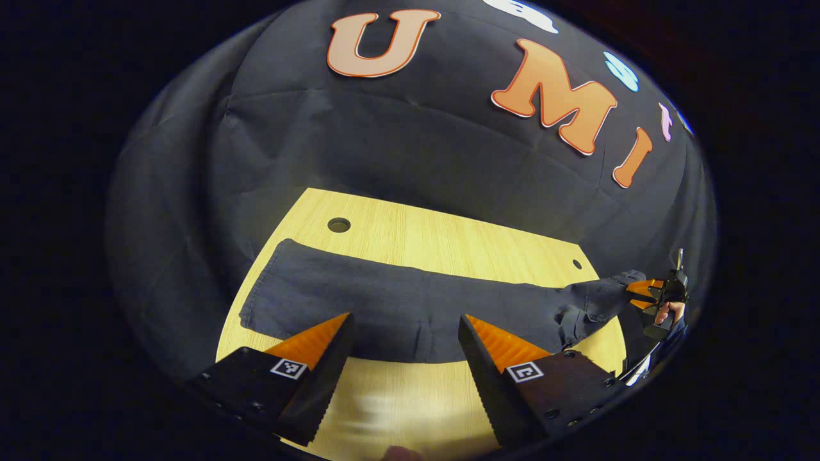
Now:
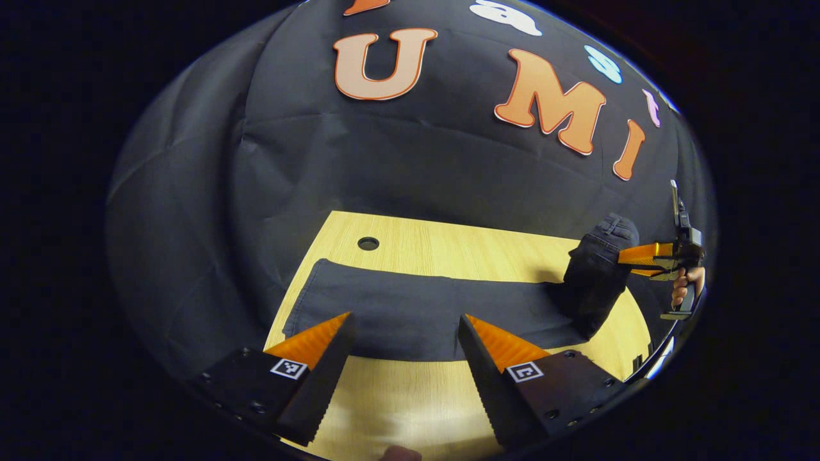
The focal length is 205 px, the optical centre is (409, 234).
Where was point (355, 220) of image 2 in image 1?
[329, 199]
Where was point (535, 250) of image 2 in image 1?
[518, 247]
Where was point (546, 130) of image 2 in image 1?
[546, 123]
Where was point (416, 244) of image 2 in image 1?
[389, 230]
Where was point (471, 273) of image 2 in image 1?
[444, 265]
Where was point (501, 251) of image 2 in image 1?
[480, 245]
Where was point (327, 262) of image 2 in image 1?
[291, 242]
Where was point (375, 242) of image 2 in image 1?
[347, 224]
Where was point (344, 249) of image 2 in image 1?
[313, 229]
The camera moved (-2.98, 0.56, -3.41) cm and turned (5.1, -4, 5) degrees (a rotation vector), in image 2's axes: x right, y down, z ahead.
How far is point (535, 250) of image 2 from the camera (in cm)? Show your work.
Same point in image 1: (518, 247)
Lens distortion: too large to triangulate
Depth by eye ~ 58.5 cm
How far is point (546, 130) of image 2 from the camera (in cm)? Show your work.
Same point in image 1: (546, 123)
Lens distortion: too large to triangulate
Depth by eye ~ 36.1 cm
